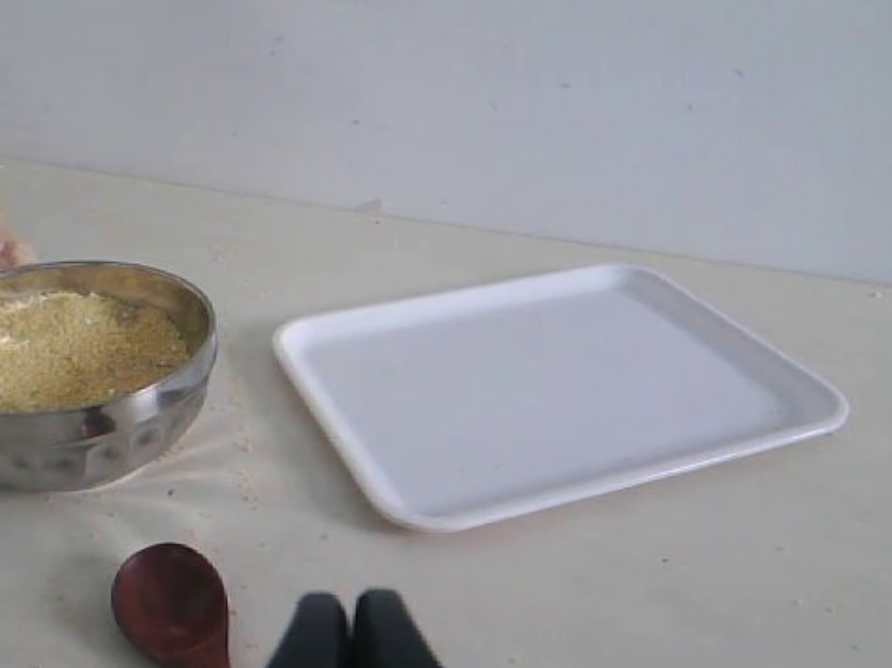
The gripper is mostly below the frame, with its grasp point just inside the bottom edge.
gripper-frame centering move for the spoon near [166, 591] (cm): left 7.1, down 12.0
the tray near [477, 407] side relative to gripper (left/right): right
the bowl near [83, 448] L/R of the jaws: left
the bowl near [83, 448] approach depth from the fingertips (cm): 24.4
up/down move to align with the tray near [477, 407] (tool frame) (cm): down 9.6
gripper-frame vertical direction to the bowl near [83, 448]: down
